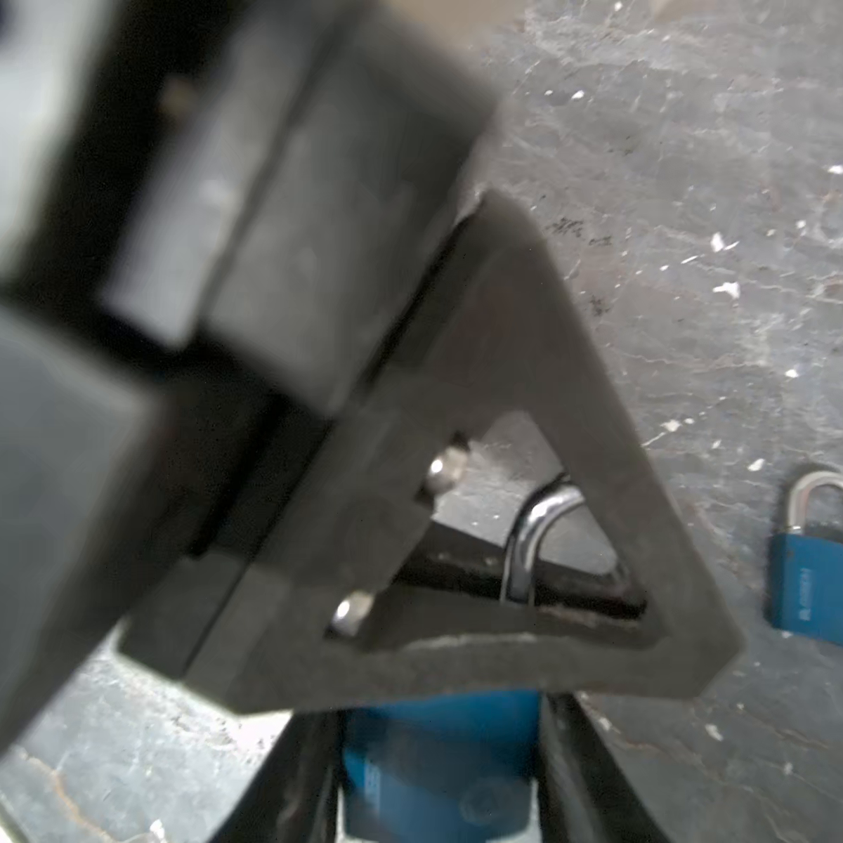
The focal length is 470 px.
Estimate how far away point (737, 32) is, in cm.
27.3
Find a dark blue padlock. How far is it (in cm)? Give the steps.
Position in the image: (827, 577)
Opposite edges: (829, 471), (829, 641)
Span in pixels = 641 - 471 = 170 px
True span ~ 6.6 cm
Depth = focal length * true span / span in pixels = 470 * 6.6 / 170 = 18.2 cm
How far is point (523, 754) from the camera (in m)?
0.080
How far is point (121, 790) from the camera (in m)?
0.183
